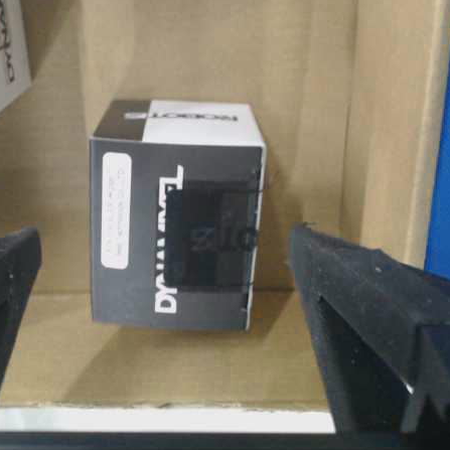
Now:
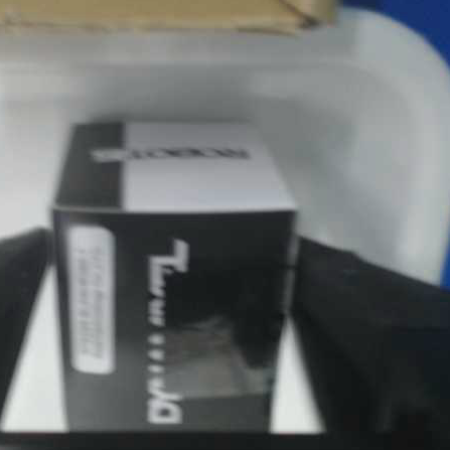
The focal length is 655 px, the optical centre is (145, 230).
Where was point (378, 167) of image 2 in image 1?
hidden
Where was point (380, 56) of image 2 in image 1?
hidden
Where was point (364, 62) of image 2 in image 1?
hidden
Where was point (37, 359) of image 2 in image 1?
out of view
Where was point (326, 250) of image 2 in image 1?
on the gripper
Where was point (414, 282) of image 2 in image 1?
on the gripper
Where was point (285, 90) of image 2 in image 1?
hidden
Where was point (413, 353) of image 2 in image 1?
on the gripper
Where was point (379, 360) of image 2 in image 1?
on the gripper
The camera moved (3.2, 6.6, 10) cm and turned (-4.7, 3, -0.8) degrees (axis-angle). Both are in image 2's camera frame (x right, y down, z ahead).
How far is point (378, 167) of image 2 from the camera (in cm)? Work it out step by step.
Same point in image 1: hidden, so can't triangulate
Depth ≈ 15.6 cm
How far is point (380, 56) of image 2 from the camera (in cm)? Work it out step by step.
Same point in image 1: hidden, so can't triangulate
Depth ≈ 13.2 cm
